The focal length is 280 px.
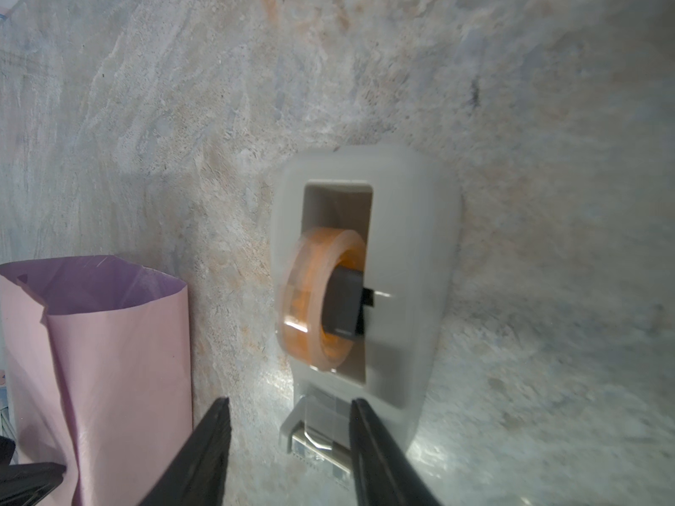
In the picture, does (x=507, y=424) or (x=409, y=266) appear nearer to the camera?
(x=409, y=266)

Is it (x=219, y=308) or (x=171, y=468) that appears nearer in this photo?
(x=171, y=468)

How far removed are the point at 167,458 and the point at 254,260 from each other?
0.154 meters

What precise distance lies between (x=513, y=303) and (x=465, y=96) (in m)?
0.074

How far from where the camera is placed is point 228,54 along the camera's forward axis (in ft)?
0.530

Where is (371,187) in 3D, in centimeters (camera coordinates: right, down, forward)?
(0.9, -1.7, 8.2)

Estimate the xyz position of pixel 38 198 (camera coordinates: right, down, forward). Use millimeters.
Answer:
(-401, -69, 319)

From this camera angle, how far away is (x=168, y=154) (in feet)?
0.637

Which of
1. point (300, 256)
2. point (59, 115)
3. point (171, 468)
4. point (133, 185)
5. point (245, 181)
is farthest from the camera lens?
point (59, 115)

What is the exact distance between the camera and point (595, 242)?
106mm

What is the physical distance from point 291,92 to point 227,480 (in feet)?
0.810

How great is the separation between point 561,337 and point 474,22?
109 millimetres

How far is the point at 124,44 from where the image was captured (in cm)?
20.6

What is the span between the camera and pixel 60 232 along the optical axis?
29.6 cm

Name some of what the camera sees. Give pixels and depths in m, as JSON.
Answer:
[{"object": "beige tape dispenser", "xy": [405, 262], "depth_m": 0.081}]

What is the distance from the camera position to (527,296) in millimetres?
115

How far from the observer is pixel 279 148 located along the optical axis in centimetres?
15.3

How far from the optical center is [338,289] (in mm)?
87
